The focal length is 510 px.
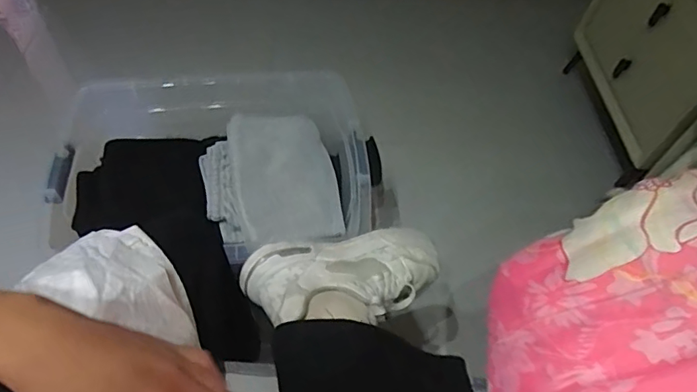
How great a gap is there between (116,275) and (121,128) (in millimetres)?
734

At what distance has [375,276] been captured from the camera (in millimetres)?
619

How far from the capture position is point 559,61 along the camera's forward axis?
5.580 ft

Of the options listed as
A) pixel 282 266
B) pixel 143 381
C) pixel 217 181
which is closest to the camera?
pixel 143 381

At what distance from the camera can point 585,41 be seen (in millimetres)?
1553

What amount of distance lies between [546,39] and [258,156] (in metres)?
1.16

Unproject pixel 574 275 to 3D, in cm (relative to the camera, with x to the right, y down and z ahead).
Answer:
(16.2, 5.8, 40.2)

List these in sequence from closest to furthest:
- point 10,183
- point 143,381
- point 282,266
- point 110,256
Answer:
point 143,381 → point 110,256 → point 282,266 → point 10,183

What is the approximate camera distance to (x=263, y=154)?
0.99 m

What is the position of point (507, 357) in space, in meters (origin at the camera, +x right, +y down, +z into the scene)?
(0.125, 0.131, 0.440)

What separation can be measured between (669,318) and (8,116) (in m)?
1.50

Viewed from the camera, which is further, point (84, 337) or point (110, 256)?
point (110, 256)

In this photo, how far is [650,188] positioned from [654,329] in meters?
0.10

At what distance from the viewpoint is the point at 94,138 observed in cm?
111.2

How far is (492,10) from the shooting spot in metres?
1.76

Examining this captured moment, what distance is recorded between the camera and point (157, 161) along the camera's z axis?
3.212ft

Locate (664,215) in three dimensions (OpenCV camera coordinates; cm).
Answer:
(21.4, 1.3, 38.9)

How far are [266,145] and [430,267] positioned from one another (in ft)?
1.46

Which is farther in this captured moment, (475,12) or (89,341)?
(475,12)

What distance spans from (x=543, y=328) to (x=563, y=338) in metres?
0.02

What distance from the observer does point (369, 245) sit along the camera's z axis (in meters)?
0.68

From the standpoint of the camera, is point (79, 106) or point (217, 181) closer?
point (217, 181)

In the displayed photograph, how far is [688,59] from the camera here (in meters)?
1.33
